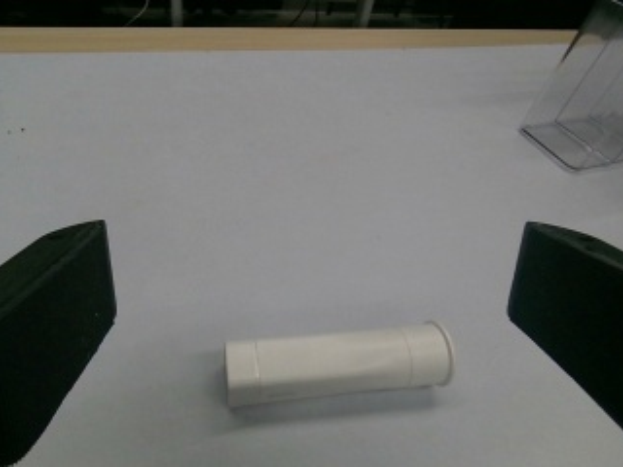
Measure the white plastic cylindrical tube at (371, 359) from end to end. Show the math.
Physical size ≈ 8.9 cm
Endpoints: (227, 374), (452, 352)
Apparent size = sqrt((452 - 227)^2 + (374 - 352)^2) = 226 px
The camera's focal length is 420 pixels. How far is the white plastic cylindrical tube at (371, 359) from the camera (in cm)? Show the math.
Depth = focal length * physical size / apparent size = 420 * 8.9 / 226 = 16.5 cm
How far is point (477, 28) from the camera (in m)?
1.303
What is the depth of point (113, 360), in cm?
17.0
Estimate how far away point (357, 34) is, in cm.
48.3
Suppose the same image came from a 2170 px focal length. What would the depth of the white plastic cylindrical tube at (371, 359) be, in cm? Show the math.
Depth = focal length * physical size / apparent size = 2170 * 8.9 / 226 = 85.5 cm
